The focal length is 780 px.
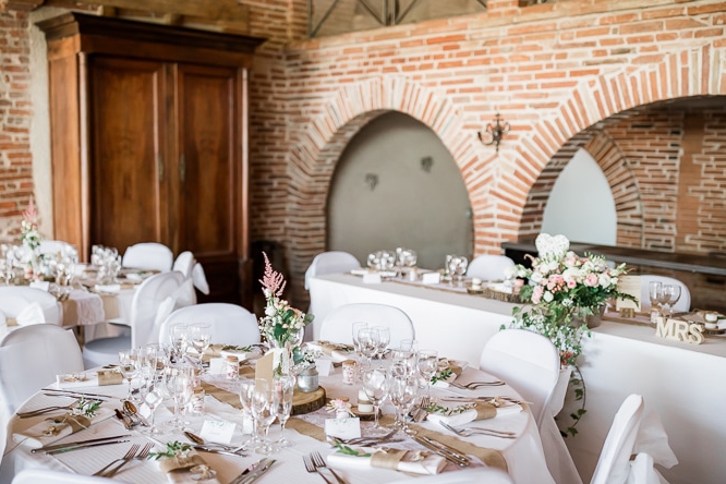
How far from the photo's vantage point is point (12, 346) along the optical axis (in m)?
3.29

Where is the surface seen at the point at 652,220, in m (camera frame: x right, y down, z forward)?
(3.25, -0.24, 8.66)

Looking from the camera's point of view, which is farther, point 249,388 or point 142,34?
point 142,34

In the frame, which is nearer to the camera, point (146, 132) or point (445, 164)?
point (146, 132)

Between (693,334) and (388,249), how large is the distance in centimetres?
597

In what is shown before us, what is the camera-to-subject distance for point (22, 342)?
11.0ft

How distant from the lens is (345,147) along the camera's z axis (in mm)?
8789

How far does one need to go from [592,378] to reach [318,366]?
5.21 ft

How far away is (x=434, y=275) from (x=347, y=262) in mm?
1049

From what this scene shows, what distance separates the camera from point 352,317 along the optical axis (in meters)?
4.13

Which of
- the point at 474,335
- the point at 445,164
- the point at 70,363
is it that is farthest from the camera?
the point at 445,164

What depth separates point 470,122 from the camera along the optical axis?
6.95 meters

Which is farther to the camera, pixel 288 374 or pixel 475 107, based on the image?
pixel 475 107

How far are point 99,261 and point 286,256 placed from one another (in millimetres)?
3474

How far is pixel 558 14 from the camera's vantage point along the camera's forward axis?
6179mm

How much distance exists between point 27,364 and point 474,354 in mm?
2571

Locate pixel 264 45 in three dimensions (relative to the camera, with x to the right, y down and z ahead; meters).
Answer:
(-1.07, -2.13, 8.48)

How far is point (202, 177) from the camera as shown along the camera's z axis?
7.59 metres

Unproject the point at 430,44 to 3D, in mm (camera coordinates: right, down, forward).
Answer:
(621, -1827, 7199)

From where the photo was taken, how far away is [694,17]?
5436 millimetres

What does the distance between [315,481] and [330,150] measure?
6.47 metres

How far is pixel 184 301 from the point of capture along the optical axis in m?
5.67

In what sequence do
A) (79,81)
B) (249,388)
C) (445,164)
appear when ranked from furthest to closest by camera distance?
(445,164) → (79,81) → (249,388)
